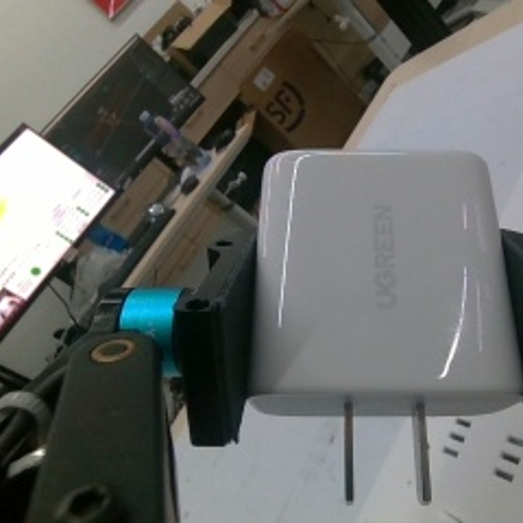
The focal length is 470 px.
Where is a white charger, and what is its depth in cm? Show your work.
Location: (386, 332)
Opposite edges: (253, 325), (513, 325)
Apparent size = 513 - 253 = 260 px
Actual size ≈ 5.1 cm
Depth = focal length * actual size / apparent size = 470 * 5.1 / 260 = 9.2 cm
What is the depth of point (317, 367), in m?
0.089
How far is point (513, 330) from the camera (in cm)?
9.2
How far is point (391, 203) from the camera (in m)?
0.103
